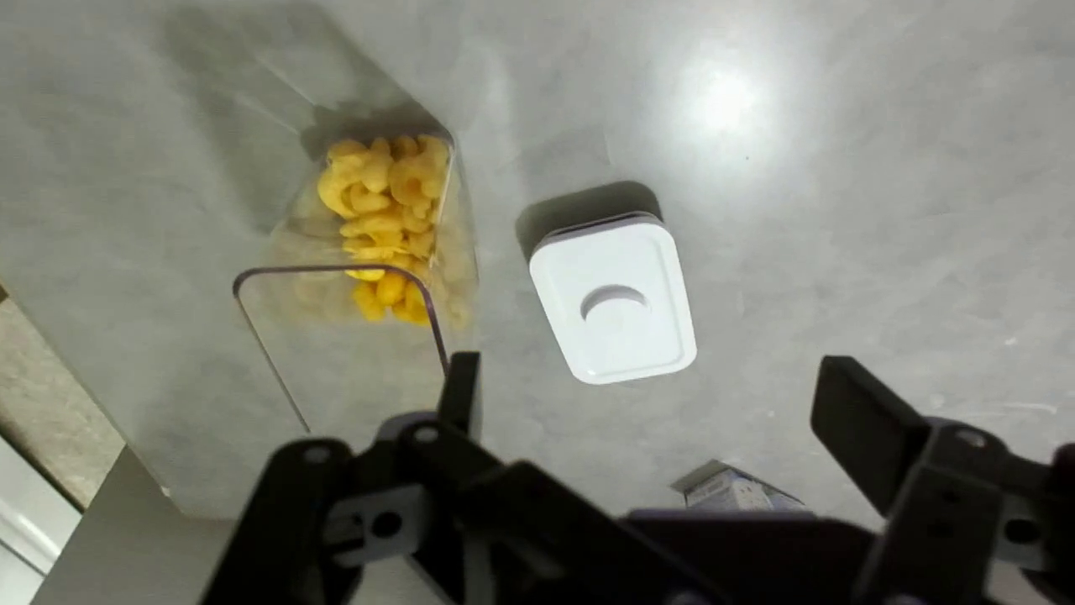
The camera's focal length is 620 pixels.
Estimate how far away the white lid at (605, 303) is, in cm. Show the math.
Actual size ≈ 10.5 cm
Edges: (548, 318), (683, 284)
Size in pixels = √((683 − 548)² + (318 − 284)²) = 139 px
Distance from the camera = focal length × actual size / size in pixels = 620 × 10.5 / 139 = 46.8 cm
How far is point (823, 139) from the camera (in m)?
0.404
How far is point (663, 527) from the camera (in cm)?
9.3
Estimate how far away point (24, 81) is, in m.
0.400
